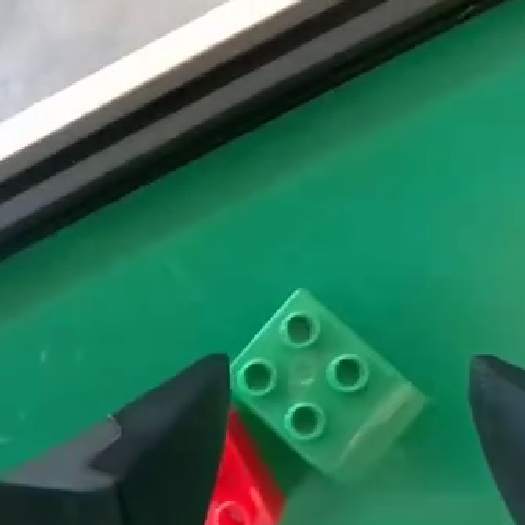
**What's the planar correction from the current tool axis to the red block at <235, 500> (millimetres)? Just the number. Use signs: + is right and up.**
-28, -40

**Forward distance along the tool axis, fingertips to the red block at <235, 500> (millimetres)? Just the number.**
7

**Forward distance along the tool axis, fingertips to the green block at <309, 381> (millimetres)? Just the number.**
18

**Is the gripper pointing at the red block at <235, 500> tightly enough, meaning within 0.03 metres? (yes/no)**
no

